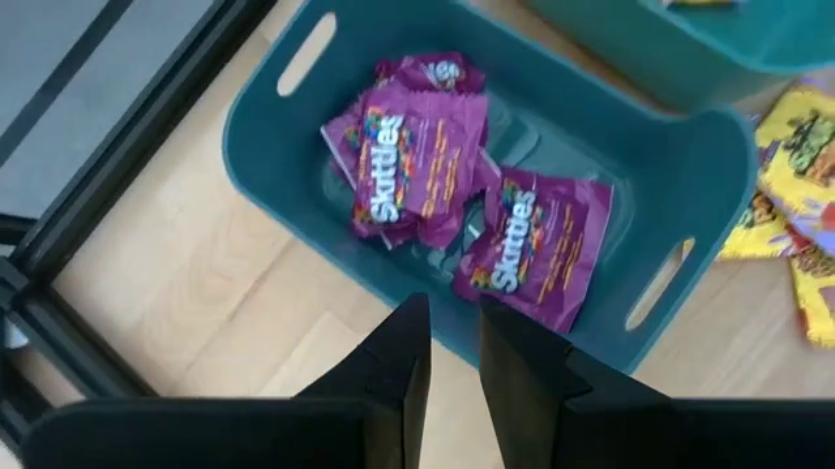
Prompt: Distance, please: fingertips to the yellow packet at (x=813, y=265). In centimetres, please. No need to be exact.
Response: 23 centimetres

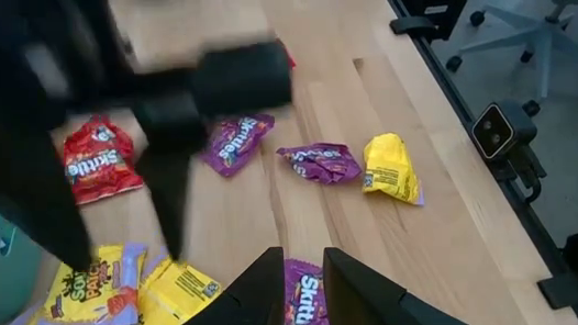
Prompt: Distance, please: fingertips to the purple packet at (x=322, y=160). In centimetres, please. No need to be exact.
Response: 26 centimetres

